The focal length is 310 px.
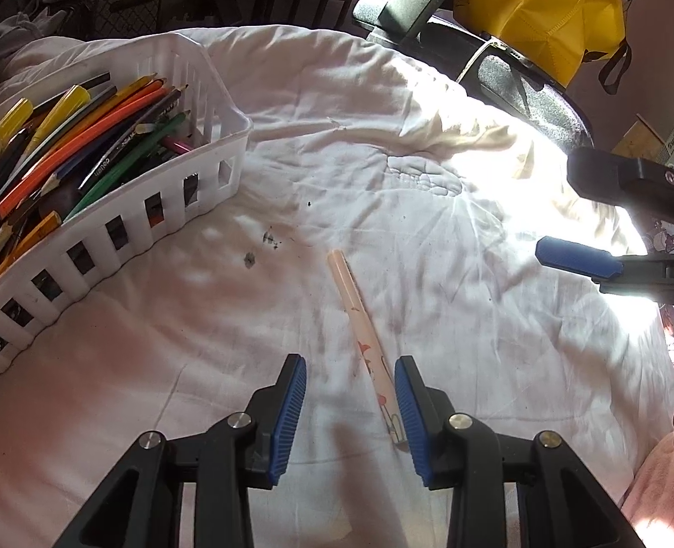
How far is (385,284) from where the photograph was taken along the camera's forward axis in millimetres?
188

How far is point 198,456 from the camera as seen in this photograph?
0.064 meters

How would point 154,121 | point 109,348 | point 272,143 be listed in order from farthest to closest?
point 272,143 → point 154,121 → point 109,348

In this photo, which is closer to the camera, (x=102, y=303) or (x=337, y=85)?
(x=102, y=303)

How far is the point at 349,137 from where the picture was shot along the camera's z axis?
0.231 m

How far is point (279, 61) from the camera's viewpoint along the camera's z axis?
0.700ft

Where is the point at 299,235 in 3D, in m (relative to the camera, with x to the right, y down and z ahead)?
(-0.024, -0.025, 0.198)

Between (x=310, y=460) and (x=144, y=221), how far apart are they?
0.494 ft

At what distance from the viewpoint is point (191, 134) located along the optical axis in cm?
19.7

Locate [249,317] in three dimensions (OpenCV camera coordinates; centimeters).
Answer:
(-4.7, 2.3, 15.7)

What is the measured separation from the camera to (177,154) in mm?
167

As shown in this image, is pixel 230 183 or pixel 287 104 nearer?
pixel 230 183

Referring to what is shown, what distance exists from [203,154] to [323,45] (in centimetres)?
16.4

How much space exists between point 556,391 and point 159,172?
11.23 inches

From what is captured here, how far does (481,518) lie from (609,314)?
317mm

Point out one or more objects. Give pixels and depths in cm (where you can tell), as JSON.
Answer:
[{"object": "office chair", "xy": [529, 82], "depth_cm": 24.1}, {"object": "white quilt", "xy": [454, 286], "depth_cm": 19.3}, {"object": "yellow bag", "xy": [539, 12]}, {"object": "white slotted basket", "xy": [215, 87], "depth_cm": 15.8}, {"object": "pale pink pen", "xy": [362, 336], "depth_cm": 16.7}]

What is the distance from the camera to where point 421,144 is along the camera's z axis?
9.46 inches

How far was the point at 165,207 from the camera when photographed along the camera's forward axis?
0.148 metres
